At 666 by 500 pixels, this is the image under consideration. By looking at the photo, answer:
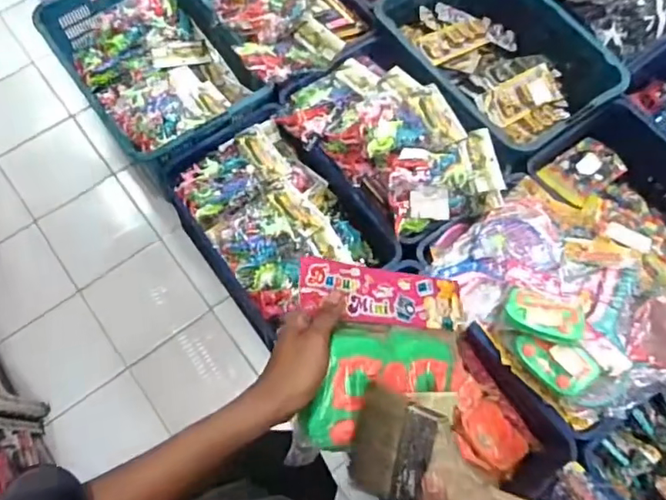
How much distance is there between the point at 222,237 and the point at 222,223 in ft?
0.136

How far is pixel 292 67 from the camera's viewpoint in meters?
1.613

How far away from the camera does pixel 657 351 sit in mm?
1414

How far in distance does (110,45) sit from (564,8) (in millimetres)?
1527

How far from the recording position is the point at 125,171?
6.358 ft

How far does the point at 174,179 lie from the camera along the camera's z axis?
5.017 ft

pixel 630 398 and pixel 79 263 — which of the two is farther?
pixel 79 263

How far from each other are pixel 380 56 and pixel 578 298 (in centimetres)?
93.8

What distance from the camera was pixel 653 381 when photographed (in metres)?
1.388

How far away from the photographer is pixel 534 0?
5.941ft

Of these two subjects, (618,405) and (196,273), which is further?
(196,273)

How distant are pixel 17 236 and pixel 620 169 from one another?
1.992 metres

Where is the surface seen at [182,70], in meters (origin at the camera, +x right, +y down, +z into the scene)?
(-0.495, -0.588, 1.735)

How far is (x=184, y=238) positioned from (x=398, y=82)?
2.715 feet

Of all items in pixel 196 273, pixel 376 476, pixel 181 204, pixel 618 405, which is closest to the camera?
pixel 376 476

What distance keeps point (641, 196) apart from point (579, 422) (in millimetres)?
842

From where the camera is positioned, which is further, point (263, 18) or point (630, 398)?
point (263, 18)

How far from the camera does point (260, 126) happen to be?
166.0 centimetres

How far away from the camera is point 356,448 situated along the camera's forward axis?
1.777 ft

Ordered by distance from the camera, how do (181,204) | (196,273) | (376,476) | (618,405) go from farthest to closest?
(196,273) → (181,204) → (618,405) → (376,476)

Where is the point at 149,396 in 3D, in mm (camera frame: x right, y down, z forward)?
(-557, 444, 1618)

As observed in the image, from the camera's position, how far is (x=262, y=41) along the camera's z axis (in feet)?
5.302

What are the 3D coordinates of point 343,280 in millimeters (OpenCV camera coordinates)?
(11, 32, 577)
